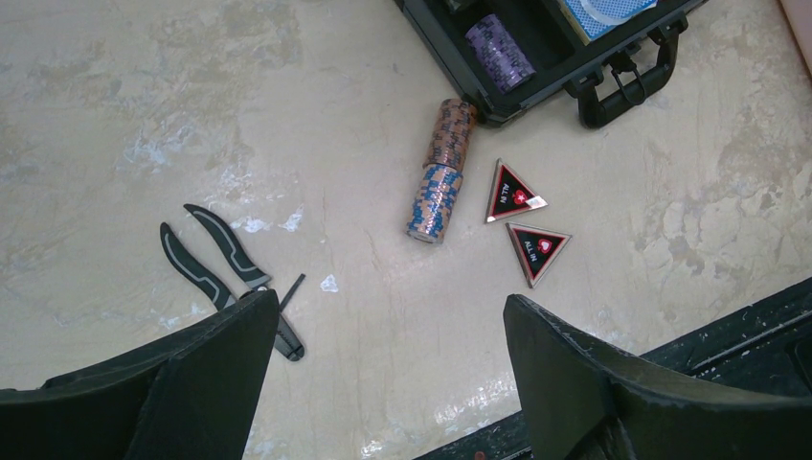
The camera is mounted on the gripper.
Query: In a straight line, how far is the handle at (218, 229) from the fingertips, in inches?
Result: 11
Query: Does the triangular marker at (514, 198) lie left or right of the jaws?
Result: right
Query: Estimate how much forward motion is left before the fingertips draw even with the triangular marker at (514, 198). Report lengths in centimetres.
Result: 23
